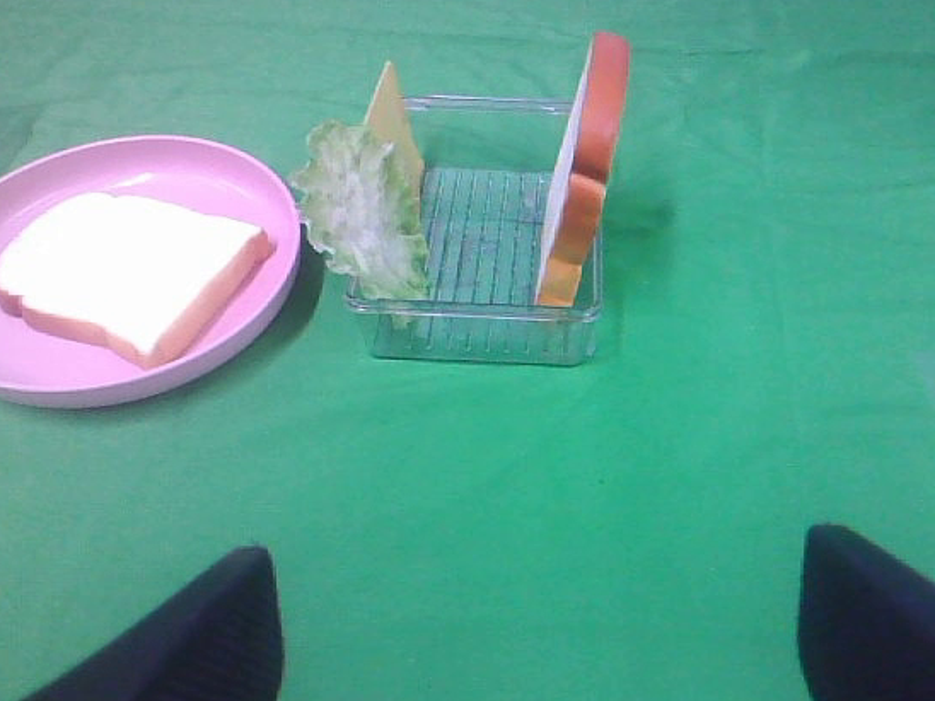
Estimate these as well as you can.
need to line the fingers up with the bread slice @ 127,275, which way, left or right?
Left.
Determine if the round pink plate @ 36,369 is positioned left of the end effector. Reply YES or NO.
YES.
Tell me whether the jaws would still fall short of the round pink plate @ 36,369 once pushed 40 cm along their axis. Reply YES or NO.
NO.
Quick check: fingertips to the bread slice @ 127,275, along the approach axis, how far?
14.3 in.
